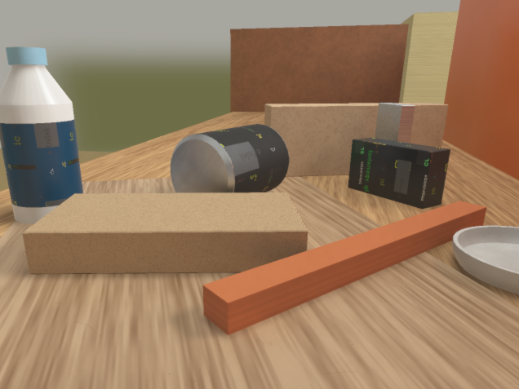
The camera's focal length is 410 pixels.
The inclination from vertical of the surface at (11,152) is 0 degrees.
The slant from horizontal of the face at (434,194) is 90 degrees.
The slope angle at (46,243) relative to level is 90 degrees.
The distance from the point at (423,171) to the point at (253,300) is 26.6 centimetres.
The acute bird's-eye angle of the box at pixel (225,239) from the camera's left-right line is 4 degrees.
